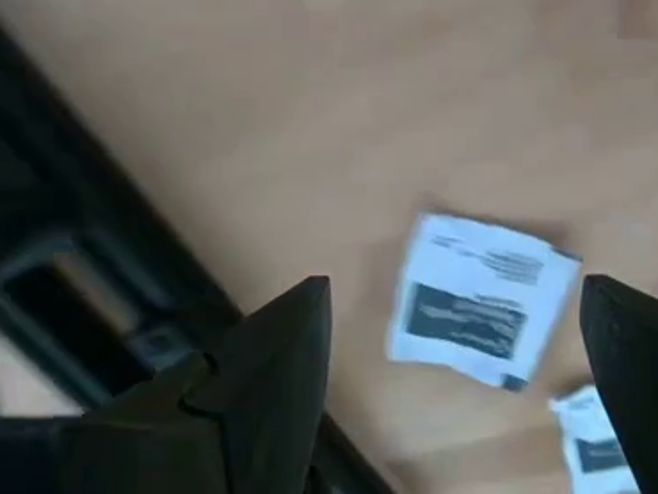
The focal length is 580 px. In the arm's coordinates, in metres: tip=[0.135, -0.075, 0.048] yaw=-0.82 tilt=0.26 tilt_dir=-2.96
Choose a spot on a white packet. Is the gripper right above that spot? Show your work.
White packet: at (479, 301)
Spot straight below the gripper: (466, 157)
Error right in the picture ≈ 0.007 m
Error up in the picture ≈ -0.046 m
Picture right, in the arm's axes = (cos(yaw), sin(yaw)) = (cos(-0.82), sin(-0.82)) = (0.682, -0.731)
Picture up, in the arm's axes = (-sin(yaw), cos(yaw)) = (0.731, 0.682)
Move = error right * picture right + error up * picture up = 0.007 * (0.682, -0.731) + (-0.046) * (0.731, 0.682) = (-0.029, -0.036) m
Goal = tip + move = (0.135, -0.075) + (-0.029, -0.036) = (0.106, -0.111) m
Distance to move = sqrt((-0.029)^2 + (-0.036)^2) = 0.046 m
Lined up (within 0.02 m)? 0.046 >= 0.02, so no
